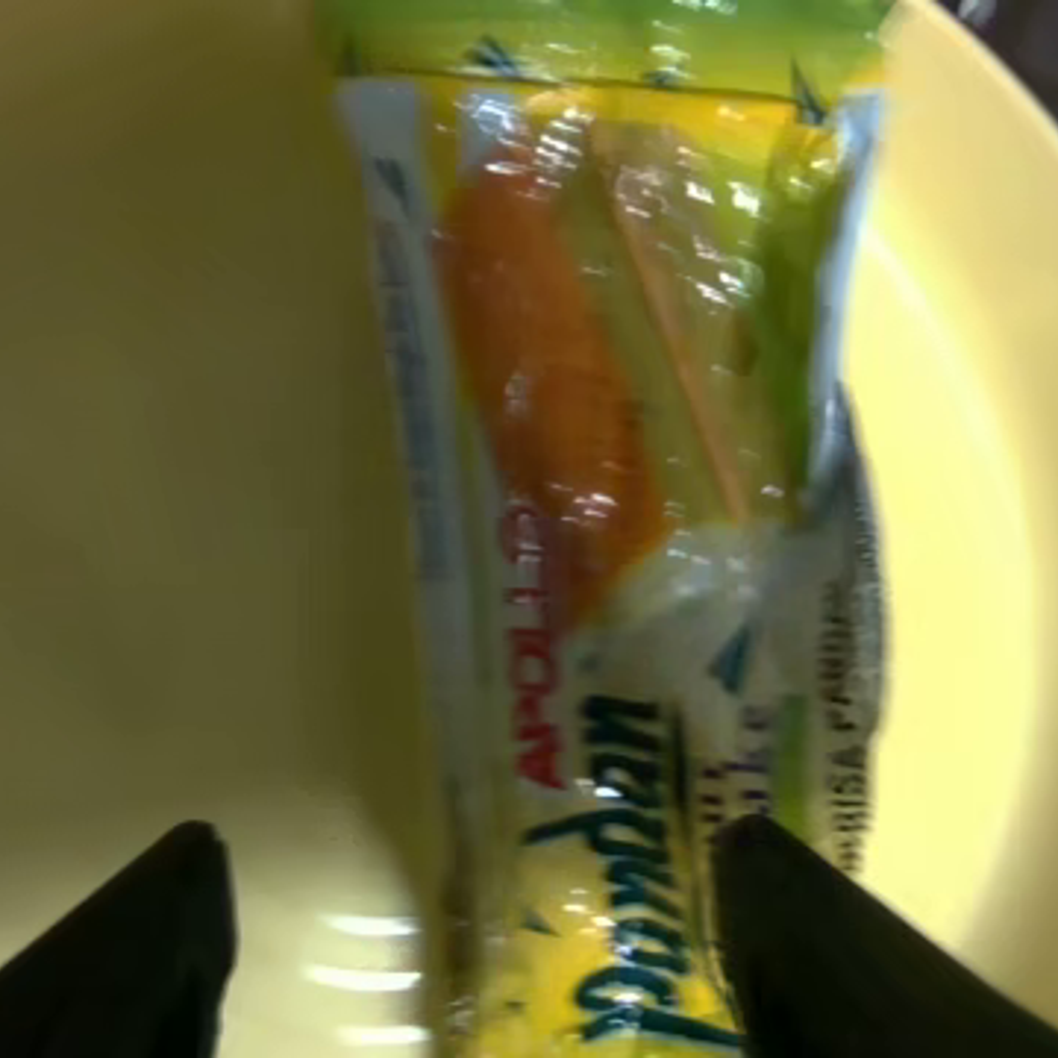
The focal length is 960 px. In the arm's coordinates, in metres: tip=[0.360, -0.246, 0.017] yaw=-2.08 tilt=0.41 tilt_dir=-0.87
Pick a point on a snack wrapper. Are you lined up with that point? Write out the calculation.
Snack wrapper: at (615, 145)
Where the gripper would land: (438, 823)
Offset right in the picture ≈ 0.015 m
Offset up in the picture ≈ 0.071 m
Picture right, in the arm's axes = (cos(yaw), sin(yaw)) = (cos(-2.08), sin(-2.08)) = (-0.487, -0.873)
Picture up, in the arm's axes = (-sin(yaw), cos(yaw)) = (0.873, -0.487)
Move = offset right · picture right + offset up · picture up = 0.015 · (-0.487, -0.873) + 0.071 · (0.873, -0.487) = (0.055, -0.048) m
New position = tip + move = (0.360, -0.246) + (0.055, -0.048) = (0.415, -0.294) m
Distance to move = √(0.055² + (-0.048)²) = 0.073 m
Lined up (within 0.02 m)? 0.073 ≥ 0.02, so no
